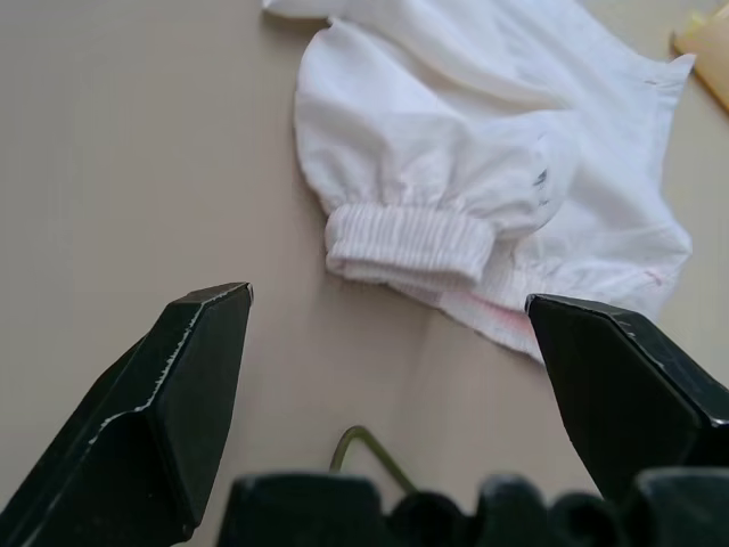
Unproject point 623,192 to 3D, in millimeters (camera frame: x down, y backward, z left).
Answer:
(-45, -252, -150)

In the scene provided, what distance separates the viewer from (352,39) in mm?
234

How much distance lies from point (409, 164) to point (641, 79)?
323mm

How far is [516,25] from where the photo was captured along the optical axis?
1.024ft

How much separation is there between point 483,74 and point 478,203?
121mm

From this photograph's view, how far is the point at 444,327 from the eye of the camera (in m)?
0.220

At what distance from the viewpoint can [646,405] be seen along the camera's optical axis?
63 mm

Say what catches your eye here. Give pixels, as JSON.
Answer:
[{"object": "wire hanger", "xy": [360, 432]}]

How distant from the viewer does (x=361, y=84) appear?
21.5 centimetres

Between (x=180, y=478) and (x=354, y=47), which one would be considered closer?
(x=180, y=478)

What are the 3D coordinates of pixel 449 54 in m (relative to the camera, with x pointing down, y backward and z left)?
(-0.122, -0.250, -0.051)

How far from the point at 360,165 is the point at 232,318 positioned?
0.403ft

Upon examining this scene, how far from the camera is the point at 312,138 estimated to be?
8.27 inches

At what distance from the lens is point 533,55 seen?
313mm

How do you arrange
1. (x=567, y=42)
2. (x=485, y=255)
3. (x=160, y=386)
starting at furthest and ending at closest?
(x=567, y=42)
(x=485, y=255)
(x=160, y=386)

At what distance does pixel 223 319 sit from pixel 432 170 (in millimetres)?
125

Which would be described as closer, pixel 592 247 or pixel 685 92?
pixel 592 247

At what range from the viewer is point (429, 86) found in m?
0.247
